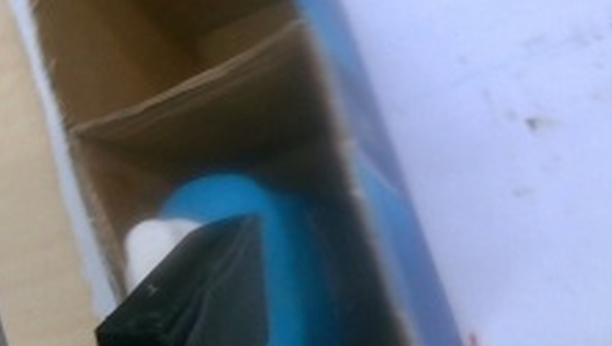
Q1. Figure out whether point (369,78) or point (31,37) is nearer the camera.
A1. Weighing point (31,37) against point (369,78) for camera distance, the nearer is point (369,78).

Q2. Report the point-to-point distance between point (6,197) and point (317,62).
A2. Taking depth into account, point (6,197) and point (317,62) are 0.331 m apart.

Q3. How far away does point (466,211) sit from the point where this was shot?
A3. The estimated depth of point (466,211) from the camera is 0.350 m.

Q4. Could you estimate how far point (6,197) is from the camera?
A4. By my estimate, point (6,197) is 0.461 m from the camera.

